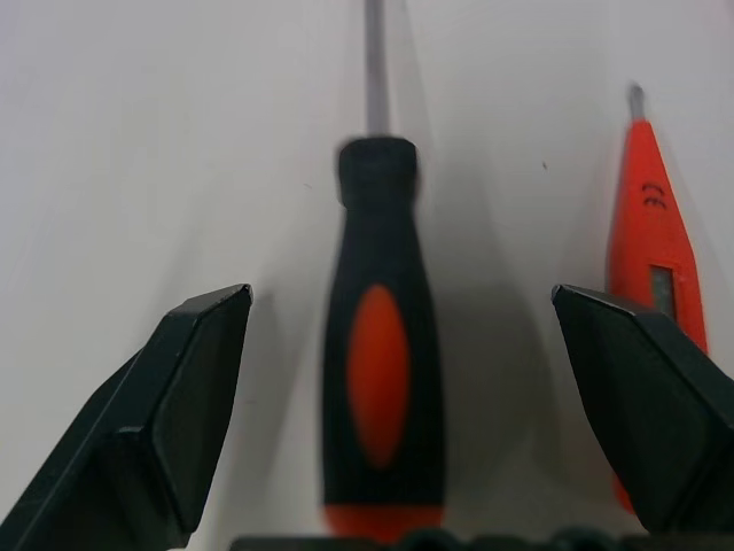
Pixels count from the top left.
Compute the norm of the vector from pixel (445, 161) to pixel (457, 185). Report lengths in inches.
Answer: Approx. 0.3 inches
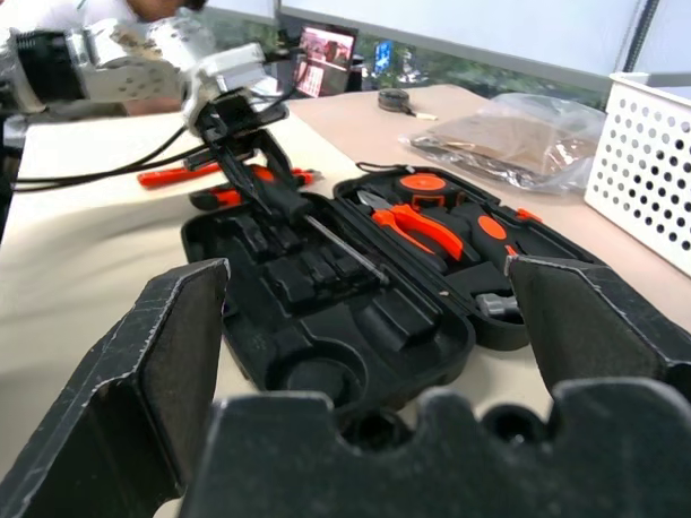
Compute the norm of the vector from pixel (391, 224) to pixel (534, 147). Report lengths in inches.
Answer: Approx. 9.9 inches
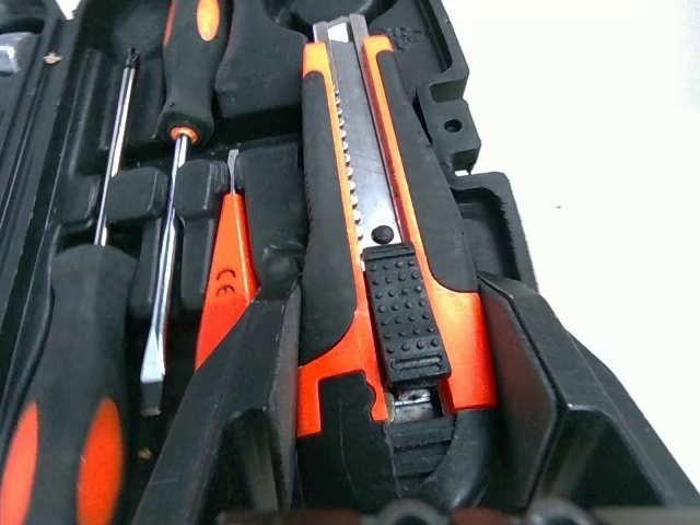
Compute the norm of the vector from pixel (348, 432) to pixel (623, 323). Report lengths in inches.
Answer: Approx. 3.5 inches
